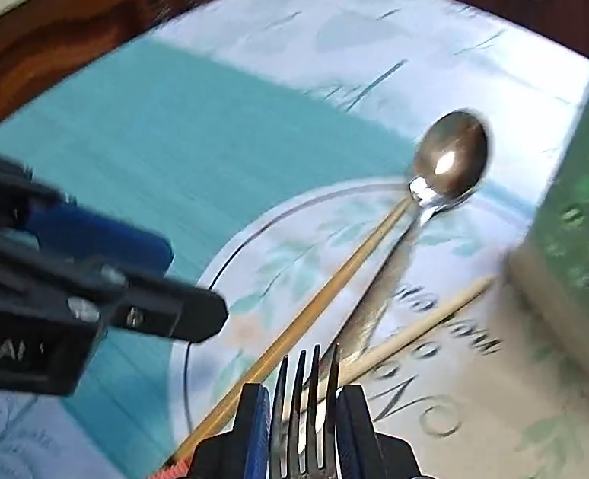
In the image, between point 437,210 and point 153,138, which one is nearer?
point 437,210

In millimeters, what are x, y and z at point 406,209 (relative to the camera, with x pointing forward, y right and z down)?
(230, 56, -16)

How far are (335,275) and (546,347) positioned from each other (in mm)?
100

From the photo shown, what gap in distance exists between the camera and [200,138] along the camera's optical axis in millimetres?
271

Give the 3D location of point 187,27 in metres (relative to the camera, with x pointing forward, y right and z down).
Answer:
(0.374, -0.092, -0.186)

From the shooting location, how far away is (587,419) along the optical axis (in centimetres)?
15.5

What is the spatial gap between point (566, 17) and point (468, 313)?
2.245ft

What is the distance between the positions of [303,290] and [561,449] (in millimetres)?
129

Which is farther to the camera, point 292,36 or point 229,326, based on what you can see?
point 292,36

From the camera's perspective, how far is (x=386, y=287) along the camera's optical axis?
201mm

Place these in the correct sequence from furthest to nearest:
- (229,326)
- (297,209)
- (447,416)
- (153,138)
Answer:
(153,138) → (297,209) → (229,326) → (447,416)

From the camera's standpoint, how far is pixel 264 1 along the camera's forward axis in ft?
1.308

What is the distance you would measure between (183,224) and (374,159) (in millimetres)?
108

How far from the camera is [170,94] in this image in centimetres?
30.5

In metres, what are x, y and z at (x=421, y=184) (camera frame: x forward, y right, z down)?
(0.233, 0.065, -0.029)

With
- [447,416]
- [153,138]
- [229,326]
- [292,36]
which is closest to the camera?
[447,416]

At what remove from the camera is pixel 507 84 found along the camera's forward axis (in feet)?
0.996

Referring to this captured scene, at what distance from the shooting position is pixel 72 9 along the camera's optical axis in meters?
0.443

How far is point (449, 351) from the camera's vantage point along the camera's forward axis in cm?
18.1

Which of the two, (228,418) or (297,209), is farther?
(297,209)

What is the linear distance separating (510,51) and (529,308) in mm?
248

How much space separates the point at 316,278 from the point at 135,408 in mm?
96

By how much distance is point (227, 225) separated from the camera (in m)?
0.229
